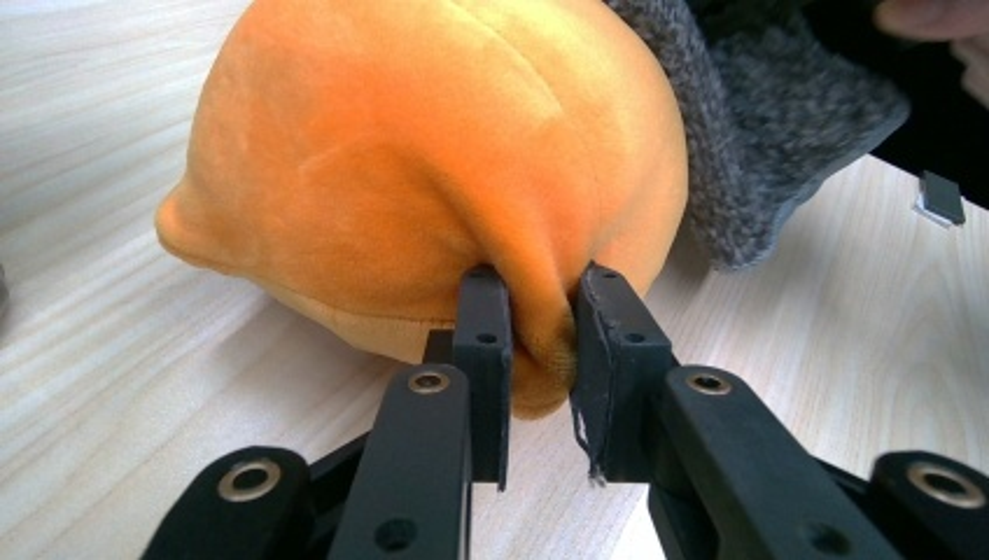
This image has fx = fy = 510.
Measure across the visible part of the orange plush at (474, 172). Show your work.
True size: about 10.8 cm
Edge pixels: (217, 62), (666, 254)
Size in pixels = sqrt((666 - 217)^2 + (254 - 62)^2) = 488 px
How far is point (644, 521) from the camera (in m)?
0.144
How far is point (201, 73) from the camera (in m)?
0.239
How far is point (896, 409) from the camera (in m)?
0.189
